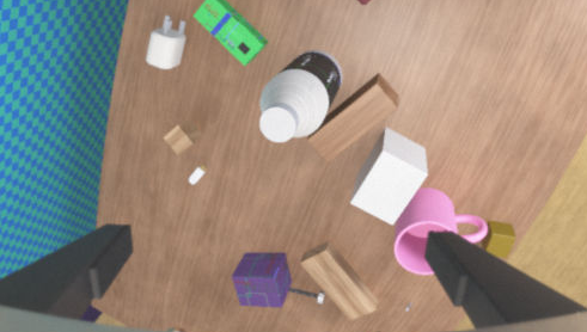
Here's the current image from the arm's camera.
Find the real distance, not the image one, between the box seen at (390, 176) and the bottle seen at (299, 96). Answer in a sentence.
The segment joining the box seen at (390, 176) and the bottle seen at (299, 96) has a length of 5.7in.
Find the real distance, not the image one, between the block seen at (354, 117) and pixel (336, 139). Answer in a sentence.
The segment joining the block seen at (354, 117) and pixel (336, 139) has a length of 1.3in.
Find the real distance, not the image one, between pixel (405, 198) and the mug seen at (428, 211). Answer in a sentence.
The segment joining pixel (405, 198) and the mug seen at (428, 211) has a length of 1.5in.
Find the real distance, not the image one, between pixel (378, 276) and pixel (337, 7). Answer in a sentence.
The segment joining pixel (378, 276) and pixel (337, 7) has a length of 14.3in.
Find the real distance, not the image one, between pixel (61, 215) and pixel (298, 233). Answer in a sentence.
The segment joining pixel (61, 215) and pixel (298, 233) has a length of 20.4in.
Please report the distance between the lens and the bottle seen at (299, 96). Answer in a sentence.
From the viewpoint of this photo, the bottle seen at (299, 96) is 14.8in away.
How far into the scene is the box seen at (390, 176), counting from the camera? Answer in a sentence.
The box seen at (390, 176) is at a depth of 18.0in.
